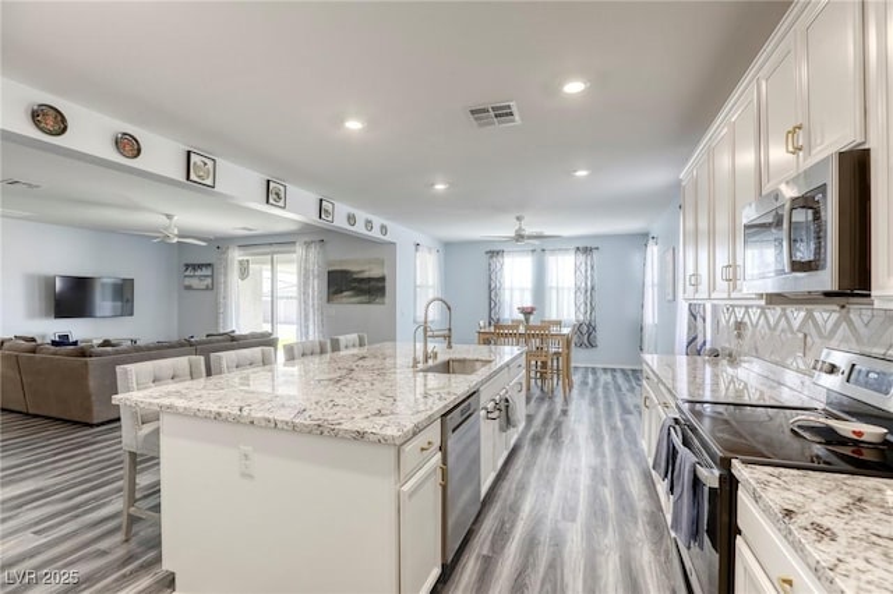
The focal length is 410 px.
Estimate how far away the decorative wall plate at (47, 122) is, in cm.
243.0
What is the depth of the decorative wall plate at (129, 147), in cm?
283.4
